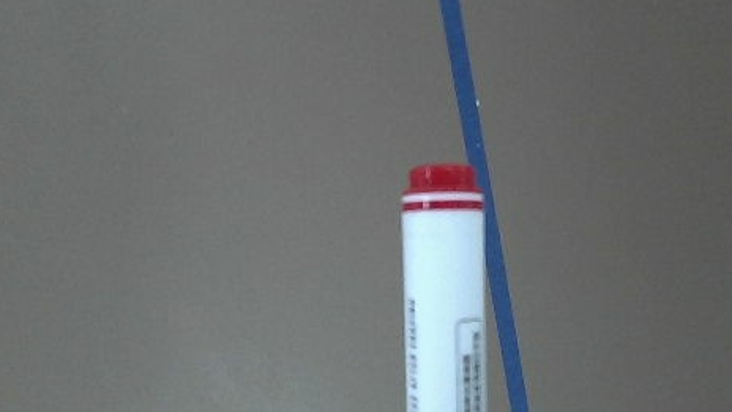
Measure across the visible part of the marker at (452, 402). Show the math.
True size ≈ 1.4 cm
Edges: (408, 403), (485, 402)
Apparent size = √((485 - 408)² + (403 - 402)²) = 77 px
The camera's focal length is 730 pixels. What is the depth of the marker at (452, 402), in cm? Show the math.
Distance from the camera = focal length · true size / apparent size = 730 · 1.4 / 77 = 13.3 cm
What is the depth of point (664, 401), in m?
0.40
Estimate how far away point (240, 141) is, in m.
0.41
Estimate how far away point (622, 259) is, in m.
0.39
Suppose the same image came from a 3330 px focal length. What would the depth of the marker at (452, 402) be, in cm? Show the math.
Distance from the camera = focal length · true size / apparent size = 3330 · 1.4 / 77 = 60.5 cm
